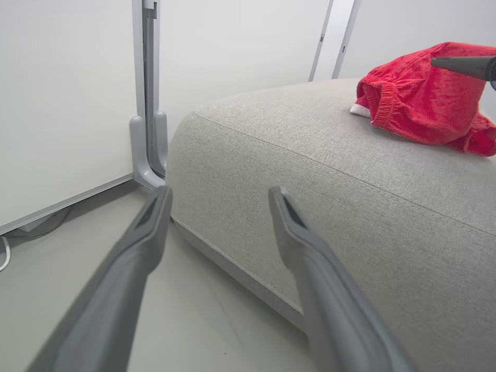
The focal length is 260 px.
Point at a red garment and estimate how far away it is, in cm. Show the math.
Position in the image: (421, 97)
Edges: (426, 143), (438, 45)
Apparent span = √((438 - 426)² + (143 - 45)²) = 99 px
Physical span ≈ 13.1 cm
Distance = focal length × physical span / apparent span = 260 × 13.1 / 99 = 34.4 cm
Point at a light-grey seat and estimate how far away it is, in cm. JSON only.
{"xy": [430, 216], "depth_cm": 25.3}
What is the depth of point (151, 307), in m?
0.48
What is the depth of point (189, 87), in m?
0.77
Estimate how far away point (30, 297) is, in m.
0.46
